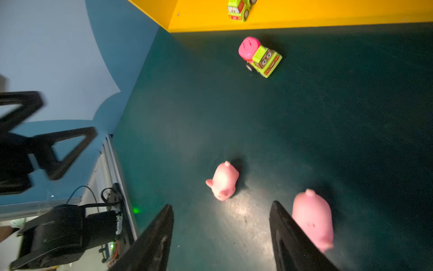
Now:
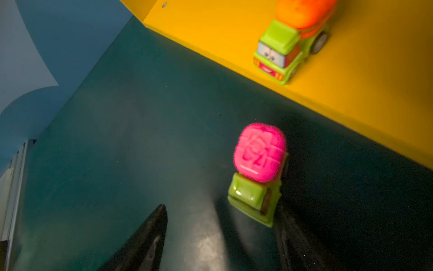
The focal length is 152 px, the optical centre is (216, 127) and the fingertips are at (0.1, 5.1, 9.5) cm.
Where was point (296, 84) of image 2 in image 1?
[249, 19]
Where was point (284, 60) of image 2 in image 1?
[238, 9]
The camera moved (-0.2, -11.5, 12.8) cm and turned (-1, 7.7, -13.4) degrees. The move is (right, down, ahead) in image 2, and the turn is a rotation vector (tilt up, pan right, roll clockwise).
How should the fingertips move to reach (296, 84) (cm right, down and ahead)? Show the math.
Match in image 1: (249, 19)
Lens distortion: small, but non-square pixels can throw off triangulation
Depth by eye ≈ 10.4 cm
Right of the camera ≈ 5.4 cm
Down from the camera ≈ -2.7 cm
Offset = (right, down, depth) - fingertips = (5.4, -2.7, 10.4) - (0.1, 5.1, 9.5) = (5.3, -7.8, 0.9) cm
Between the fingers? no
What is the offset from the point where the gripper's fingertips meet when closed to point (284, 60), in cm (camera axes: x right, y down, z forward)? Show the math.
Match in image 1: (238, 9)
Lens distortion: small, but non-square pixels can throw off triangulation
Depth by eye ≈ 9.0 cm
Right of the camera ≈ 4.0 cm
Down from the camera ≈ -3.7 cm
Offset = (right, down, depth) - fingertips = (4.0, -3.7, 9.0) - (0.1, 5.1, 9.5) = (3.9, -8.8, -0.5) cm
Between the fingers? no
